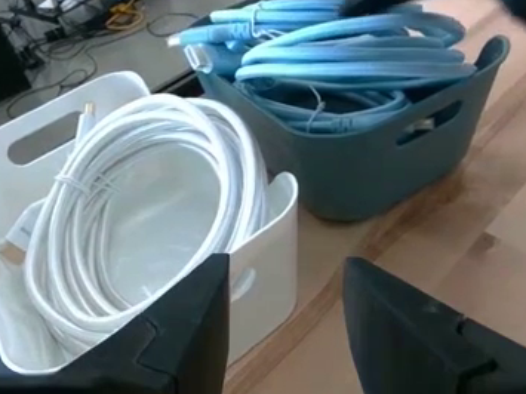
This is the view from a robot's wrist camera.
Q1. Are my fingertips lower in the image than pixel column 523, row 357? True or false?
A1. false

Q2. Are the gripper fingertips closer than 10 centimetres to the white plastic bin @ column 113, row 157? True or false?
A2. false

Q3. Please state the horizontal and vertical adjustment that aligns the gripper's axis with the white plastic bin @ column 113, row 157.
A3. left 9.0 centimetres and down 2.5 centimetres

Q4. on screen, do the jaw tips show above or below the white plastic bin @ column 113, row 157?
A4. below

